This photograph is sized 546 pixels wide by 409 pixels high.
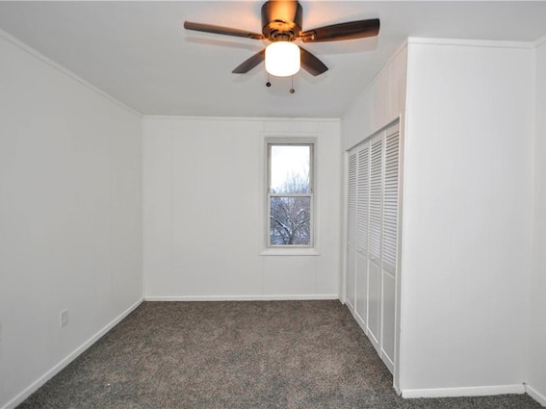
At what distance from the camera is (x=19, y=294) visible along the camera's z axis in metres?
2.10

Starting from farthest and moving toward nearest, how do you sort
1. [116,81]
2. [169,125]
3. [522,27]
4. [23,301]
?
[169,125], [116,81], [23,301], [522,27]

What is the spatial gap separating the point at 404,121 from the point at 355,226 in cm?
157

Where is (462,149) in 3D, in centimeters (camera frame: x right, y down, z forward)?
(128, -37, 201)

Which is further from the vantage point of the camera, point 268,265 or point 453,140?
point 268,265

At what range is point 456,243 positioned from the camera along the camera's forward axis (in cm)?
202

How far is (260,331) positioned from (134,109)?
9.57 feet

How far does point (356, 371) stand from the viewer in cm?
237

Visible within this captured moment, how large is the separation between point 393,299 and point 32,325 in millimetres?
2597

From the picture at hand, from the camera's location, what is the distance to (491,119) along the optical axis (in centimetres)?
200

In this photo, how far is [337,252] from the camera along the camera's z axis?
4.05m

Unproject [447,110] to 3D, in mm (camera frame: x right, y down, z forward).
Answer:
(1172, -633, 1998)

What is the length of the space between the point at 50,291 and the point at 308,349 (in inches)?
83.8

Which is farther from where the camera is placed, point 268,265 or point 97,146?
point 268,265

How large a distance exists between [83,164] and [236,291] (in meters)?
2.30

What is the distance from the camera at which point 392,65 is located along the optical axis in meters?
2.23

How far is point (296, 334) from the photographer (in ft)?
9.89

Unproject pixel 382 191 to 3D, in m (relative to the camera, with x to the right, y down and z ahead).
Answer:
(0.93, -0.11, 2.53)

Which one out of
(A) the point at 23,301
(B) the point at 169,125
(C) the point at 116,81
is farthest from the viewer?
(B) the point at 169,125

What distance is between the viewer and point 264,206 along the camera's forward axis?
405 cm

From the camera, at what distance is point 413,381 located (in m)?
2.05

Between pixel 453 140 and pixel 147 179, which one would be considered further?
pixel 147 179

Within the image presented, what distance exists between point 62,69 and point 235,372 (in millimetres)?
2747
